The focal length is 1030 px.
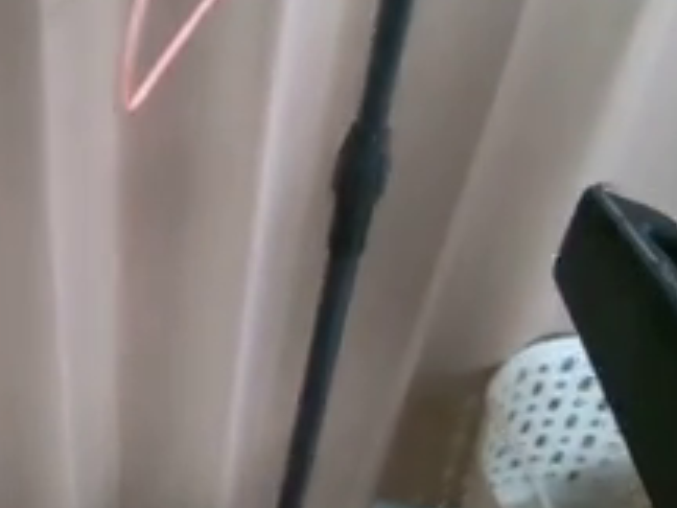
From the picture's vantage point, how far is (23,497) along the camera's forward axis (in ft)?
3.44

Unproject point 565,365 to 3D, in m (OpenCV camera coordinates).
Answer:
(0.277, 0.143, 1.404)

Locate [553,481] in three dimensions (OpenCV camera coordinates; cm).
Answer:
(28.7, 31.8, 152.7)

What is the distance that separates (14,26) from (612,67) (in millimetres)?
590

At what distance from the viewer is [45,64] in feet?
2.43

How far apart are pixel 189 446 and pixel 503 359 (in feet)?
1.38

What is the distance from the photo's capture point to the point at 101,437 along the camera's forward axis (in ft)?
3.55

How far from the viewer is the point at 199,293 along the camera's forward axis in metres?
0.98

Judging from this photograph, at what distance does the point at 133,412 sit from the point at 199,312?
184 mm

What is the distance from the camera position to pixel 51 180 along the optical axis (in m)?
0.80

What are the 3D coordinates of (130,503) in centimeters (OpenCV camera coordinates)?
(-25.3, 30.1, 121.5)

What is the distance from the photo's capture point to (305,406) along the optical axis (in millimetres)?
825

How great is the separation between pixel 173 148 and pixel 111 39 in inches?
4.91

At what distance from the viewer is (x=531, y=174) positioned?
113.1 centimetres

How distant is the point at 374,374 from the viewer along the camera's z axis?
1.19 metres

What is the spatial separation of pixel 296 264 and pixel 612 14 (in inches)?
14.99

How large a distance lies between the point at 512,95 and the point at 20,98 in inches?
19.91

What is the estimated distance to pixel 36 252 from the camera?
829mm
